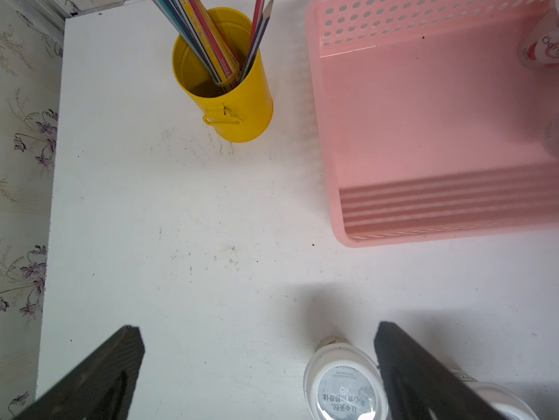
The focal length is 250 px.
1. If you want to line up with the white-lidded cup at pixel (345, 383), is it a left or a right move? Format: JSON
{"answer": "right"}
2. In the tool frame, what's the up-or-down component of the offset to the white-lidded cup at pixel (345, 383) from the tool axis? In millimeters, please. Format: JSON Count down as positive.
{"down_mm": 144}
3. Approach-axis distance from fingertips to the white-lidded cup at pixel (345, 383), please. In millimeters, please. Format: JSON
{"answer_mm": 60}
